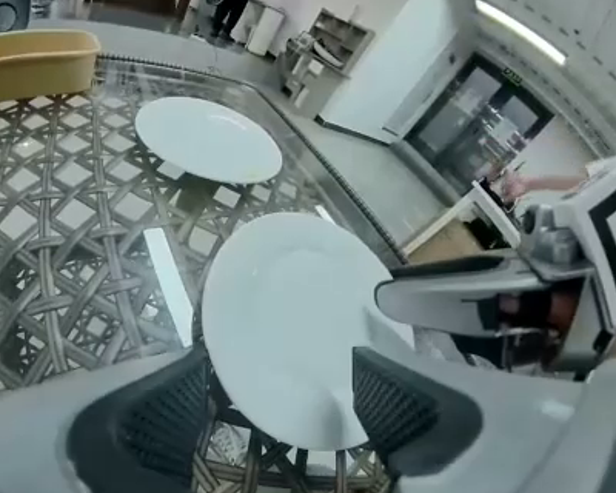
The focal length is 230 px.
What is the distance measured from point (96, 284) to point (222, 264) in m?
0.079

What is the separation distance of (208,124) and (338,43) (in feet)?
10.240

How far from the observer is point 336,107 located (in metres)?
2.694

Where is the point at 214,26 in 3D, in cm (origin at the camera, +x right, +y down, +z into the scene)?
(-136.9, -342.8, 255.6)

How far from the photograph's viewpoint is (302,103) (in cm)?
252.9

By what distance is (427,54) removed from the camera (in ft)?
8.823

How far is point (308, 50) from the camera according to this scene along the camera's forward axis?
2.199 meters

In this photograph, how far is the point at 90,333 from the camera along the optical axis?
86 millimetres

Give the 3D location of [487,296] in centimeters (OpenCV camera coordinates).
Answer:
(9.8, 2.8, 11.0)

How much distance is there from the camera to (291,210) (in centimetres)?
23.9

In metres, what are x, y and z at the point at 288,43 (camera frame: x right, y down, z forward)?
(-0.180, -2.486, 2.267)

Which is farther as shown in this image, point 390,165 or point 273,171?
point 390,165

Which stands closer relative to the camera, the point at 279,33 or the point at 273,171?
the point at 273,171

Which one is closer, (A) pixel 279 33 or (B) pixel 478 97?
(A) pixel 279 33

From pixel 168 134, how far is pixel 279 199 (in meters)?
0.131

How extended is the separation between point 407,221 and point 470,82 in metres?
3.649

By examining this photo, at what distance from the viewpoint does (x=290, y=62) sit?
253.4 cm

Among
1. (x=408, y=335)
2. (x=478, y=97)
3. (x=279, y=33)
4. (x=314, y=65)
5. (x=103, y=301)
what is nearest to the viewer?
(x=103, y=301)

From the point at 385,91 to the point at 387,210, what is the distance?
2.016 m

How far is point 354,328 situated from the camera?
0.460 feet

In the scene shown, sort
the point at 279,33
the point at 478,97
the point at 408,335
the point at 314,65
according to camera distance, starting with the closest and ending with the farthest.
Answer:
1. the point at 408,335
2. the point at 314,65
3. the point at 279,33
4. the point at 478,97

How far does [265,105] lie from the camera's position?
0.373 metres

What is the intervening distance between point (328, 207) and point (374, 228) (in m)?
0.070
